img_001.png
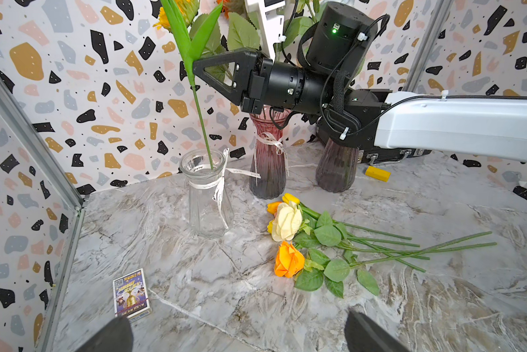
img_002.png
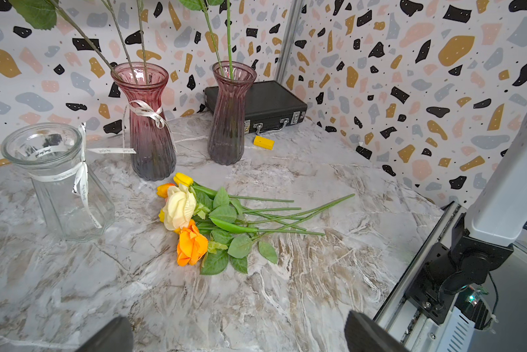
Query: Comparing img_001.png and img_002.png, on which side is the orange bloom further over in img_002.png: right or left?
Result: Left.
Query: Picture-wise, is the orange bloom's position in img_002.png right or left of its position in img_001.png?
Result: Left.
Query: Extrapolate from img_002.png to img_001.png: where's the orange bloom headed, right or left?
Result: Right.
